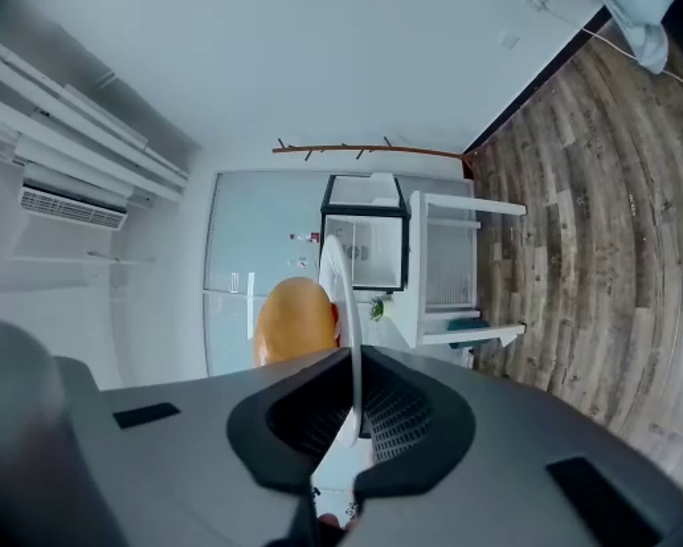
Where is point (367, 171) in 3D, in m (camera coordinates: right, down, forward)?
(0.203, -0.834, 1.494)

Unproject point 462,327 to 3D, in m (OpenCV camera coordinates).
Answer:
(0.870, 0.417, 1.300)

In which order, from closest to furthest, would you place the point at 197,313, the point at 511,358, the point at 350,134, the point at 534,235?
the point at 534,235, the point at 511,358, the point at 350,134, the point at 197,313

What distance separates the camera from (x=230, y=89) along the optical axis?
2.859 feet

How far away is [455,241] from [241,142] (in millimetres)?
2082

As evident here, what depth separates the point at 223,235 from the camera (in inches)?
62.89

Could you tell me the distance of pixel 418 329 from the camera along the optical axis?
93.2 cm

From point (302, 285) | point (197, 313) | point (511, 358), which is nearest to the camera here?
point (302, 285)

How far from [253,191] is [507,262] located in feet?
6.685

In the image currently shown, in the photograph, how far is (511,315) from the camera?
103.5 cm

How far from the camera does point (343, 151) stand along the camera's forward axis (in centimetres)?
148.9

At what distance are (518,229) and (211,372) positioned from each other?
2.717 m

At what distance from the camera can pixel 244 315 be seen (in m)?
1.617

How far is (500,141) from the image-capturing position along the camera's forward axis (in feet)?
3.207

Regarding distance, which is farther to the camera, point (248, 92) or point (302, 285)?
point (248, 92)

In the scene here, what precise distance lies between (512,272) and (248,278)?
1956 mm

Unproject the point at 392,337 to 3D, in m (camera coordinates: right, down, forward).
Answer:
(0.404, 0.521, 1.567)

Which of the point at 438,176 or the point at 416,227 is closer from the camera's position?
the point at 416,227

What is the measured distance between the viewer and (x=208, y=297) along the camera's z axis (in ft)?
5.329

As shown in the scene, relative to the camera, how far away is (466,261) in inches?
57.81

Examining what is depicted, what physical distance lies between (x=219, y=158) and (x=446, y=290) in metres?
2.345

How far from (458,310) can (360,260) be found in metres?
0.939

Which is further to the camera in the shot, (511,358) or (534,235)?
(511,358)
